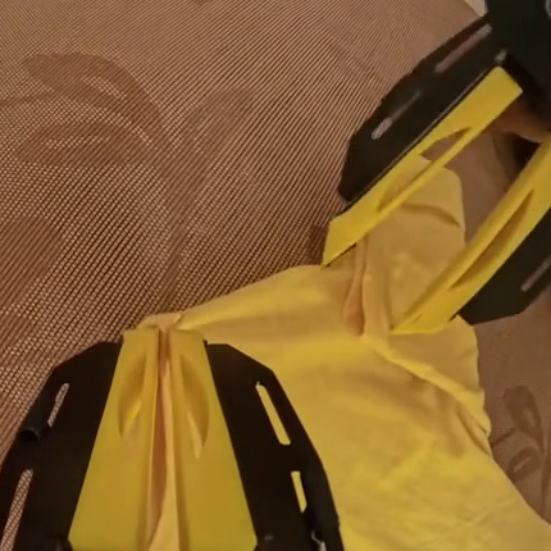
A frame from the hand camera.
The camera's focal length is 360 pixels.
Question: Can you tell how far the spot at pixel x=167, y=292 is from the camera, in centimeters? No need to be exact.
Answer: 24 centimeters.

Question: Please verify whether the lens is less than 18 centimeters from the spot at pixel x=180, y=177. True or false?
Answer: False.

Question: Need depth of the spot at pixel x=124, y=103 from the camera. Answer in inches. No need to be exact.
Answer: 10 inches.

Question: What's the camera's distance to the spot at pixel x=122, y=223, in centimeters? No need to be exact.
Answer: 24 centimeters.

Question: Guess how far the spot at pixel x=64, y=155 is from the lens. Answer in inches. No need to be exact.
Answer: 9 inches.

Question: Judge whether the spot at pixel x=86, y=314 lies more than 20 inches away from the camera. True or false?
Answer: False.

